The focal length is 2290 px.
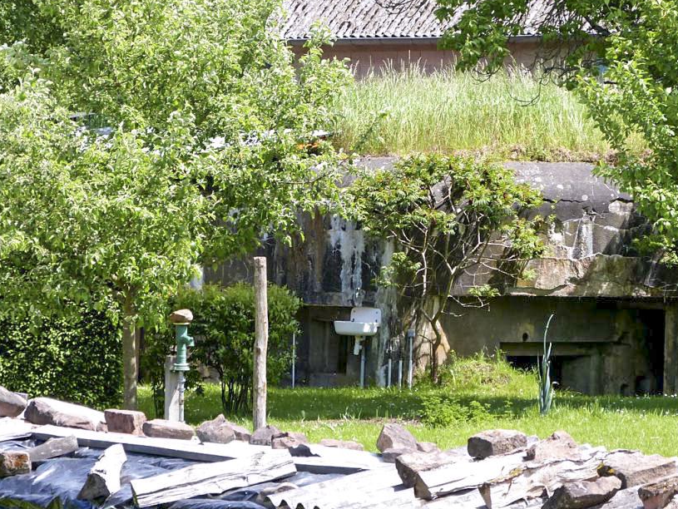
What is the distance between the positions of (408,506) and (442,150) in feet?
73.4

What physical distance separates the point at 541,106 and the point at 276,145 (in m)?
11.5

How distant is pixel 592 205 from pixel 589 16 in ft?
7.71

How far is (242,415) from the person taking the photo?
78.3 feet

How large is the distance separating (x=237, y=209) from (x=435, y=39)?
2358 cm

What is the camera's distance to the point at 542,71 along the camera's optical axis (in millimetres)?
33198

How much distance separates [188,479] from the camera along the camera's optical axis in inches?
371

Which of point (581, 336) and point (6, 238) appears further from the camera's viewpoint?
point (581, 336)

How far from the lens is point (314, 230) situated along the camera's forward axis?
29.2 m

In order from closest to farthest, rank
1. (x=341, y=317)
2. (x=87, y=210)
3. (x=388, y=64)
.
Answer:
(x=87, y=210) → (x=341, y=317) → (x=388, y=64)

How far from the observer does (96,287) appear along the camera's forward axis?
1934 centimetres

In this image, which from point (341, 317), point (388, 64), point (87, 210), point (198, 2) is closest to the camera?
point (87, 210)

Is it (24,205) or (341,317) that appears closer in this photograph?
(24,205)

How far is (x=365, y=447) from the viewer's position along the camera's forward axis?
18.2 m

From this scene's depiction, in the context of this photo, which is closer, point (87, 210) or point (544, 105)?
point (87, 210)

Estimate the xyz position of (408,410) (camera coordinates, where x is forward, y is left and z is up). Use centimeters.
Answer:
(2355, -71, -161)

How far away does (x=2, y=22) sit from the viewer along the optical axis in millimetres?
45797

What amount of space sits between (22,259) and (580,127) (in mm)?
12708

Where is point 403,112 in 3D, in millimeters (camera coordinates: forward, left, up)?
(31075, -870, 1926)

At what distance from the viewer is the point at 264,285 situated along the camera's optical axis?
61.9 feet

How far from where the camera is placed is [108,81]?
2138 cm

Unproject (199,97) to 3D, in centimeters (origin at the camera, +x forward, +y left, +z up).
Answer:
(2145, 131, 147)

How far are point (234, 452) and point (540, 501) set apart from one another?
248 centimetres
